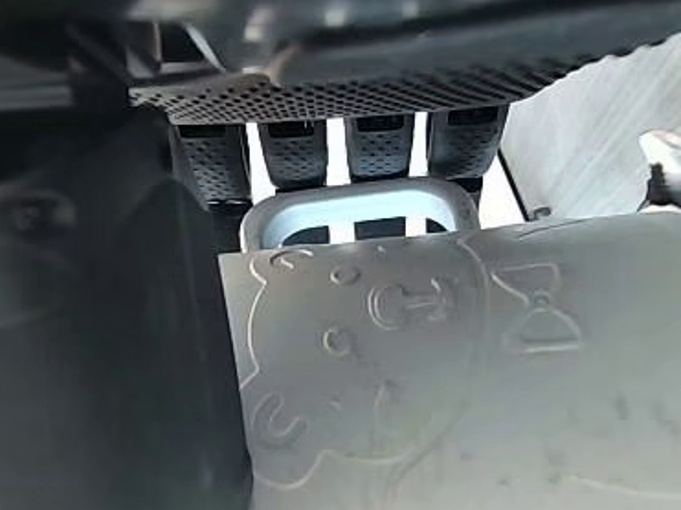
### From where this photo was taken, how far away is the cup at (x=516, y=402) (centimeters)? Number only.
8.5

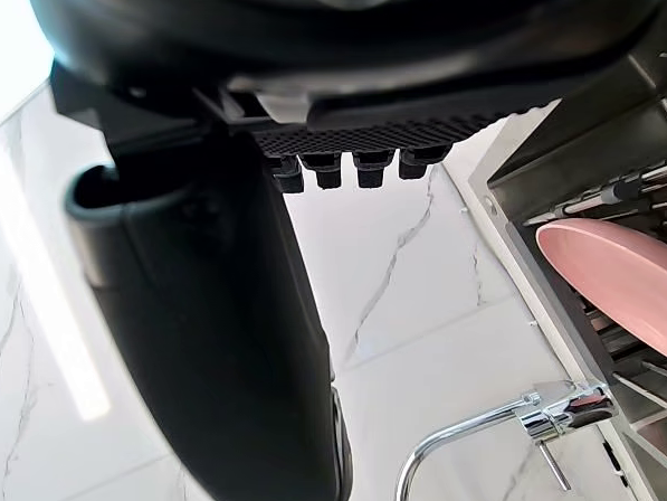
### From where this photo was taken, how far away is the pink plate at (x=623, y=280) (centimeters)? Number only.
29.3

